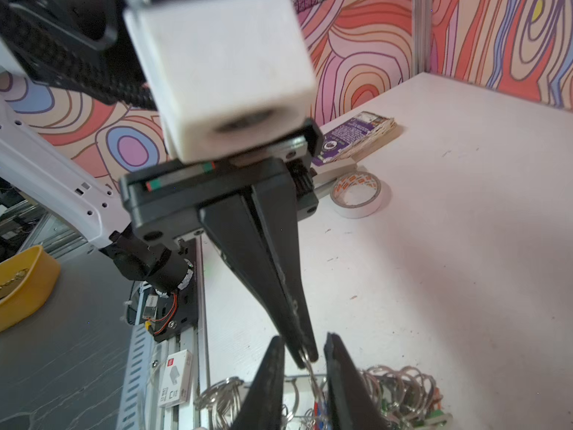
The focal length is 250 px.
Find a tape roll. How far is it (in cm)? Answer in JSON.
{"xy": [356, 192], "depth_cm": 44.8}
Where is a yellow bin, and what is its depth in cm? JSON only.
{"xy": [25, 299], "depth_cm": 49.9}
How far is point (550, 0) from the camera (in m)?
0.435
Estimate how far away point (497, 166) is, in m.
0.410
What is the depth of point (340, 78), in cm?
68.3
